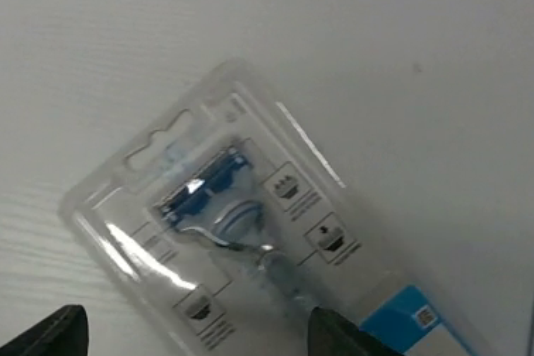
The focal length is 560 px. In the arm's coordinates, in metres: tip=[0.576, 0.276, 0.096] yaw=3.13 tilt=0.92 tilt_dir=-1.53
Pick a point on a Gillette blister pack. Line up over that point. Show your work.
Gillette blister pack: at (221, 221)
Where the gripper would land: (202, 293)
Error right in the picture ≈ 0.008 m
Error up in the picture ≈ 0.030 m
Picture right, in the arm's axes = (cos(yaw), sin(yaw)) = (cos(3.13), sin(3.13)) = (-1.000, 0.012)
Picture up, in the arm's axes = (-sin(yaw), cos(yaw)) = (-0.012, -1.000)
Move = error right × picture right + error up × picture up = 0.008 × (-1.000, 0.012) + 0.030 × (-0.012, -1.000) = (-0.008, -0.030) m
Goal = tip + move = (0.576, 0.276) + (-0.008, -0.030) = (0.568, 0.246) m
Distance to move = √((-0.008)² + (-0.030)²) = 0.031 m
Already lined up (within 0.02 m)? 0.031 ≥ 0.02, so no
